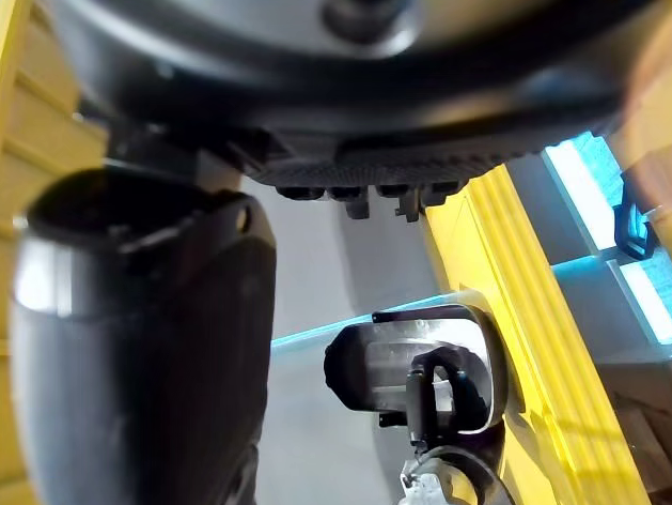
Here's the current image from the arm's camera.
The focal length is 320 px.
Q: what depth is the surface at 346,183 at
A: The camera is 0.08 meters from the surface at 346,183.
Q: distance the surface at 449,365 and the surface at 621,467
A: It comes to 0.17 meters.
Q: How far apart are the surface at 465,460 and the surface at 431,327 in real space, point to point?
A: Close to 0.15 meters.
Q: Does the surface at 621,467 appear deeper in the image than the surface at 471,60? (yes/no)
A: Yes
